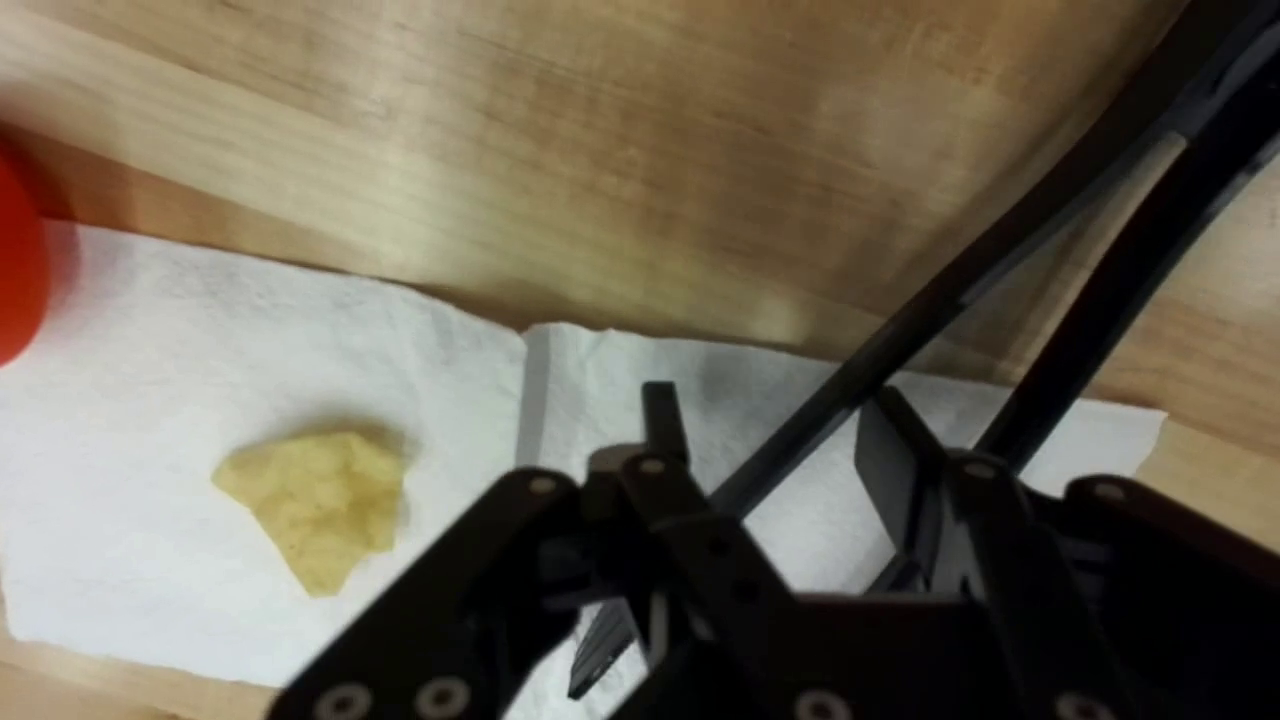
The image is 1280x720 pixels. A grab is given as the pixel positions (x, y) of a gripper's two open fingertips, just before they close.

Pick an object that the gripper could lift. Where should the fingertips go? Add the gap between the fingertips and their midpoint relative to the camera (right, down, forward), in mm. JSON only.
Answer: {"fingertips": [[264, 564], [396, 406]], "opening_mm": 72, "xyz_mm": [-86, 36, 201]}

